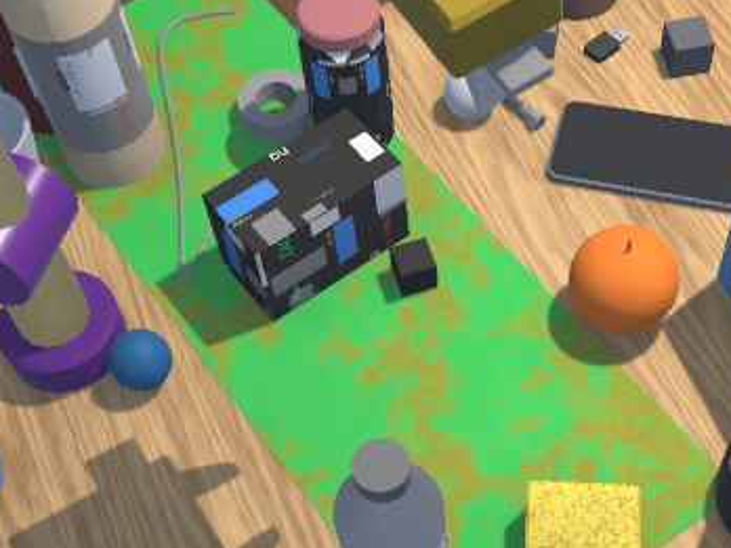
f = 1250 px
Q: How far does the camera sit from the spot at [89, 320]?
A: The spot at [89, 320] sits about 86 cm away.
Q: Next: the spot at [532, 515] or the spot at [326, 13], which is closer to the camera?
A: Pretty sure it's the spot at [532, 515].
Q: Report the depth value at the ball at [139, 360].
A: Close to 83 cm.
